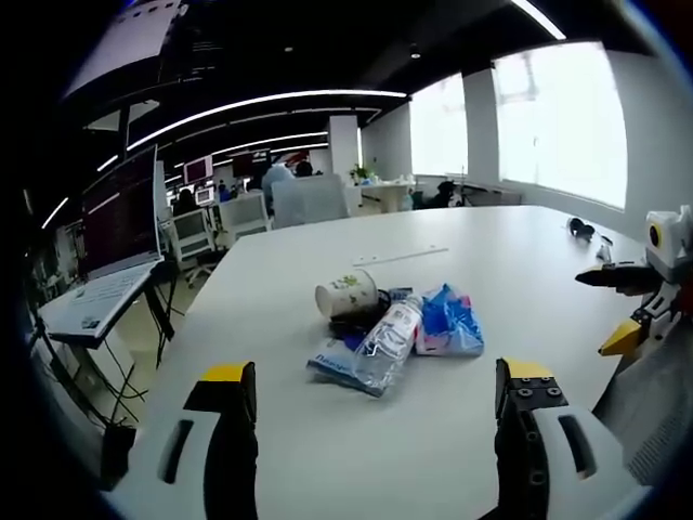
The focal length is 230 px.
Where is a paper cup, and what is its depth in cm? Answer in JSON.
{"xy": [347, 293], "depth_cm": 33.8}
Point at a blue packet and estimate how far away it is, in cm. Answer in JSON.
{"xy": [446, 323], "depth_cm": 30.0}
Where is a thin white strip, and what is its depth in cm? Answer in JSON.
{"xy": [397, 256], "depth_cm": 63.8}
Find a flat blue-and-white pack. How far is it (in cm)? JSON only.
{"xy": [327, 358], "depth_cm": 28.6}
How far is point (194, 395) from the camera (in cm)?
6.1
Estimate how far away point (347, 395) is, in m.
0.24
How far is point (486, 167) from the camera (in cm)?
259.6
